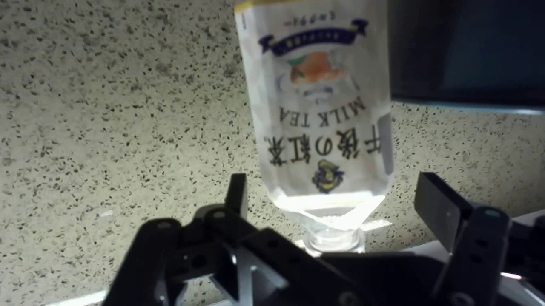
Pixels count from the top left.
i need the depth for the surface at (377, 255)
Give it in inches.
About 3.8 in.

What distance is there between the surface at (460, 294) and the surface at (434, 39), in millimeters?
90 mm or so.

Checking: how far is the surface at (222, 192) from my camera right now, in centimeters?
Somewhere near 26.8 cm.

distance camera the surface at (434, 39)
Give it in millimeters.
Estimated at 118 mm.

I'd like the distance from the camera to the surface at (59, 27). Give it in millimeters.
The depth is 215 mm.

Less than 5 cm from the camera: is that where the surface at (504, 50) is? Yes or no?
No

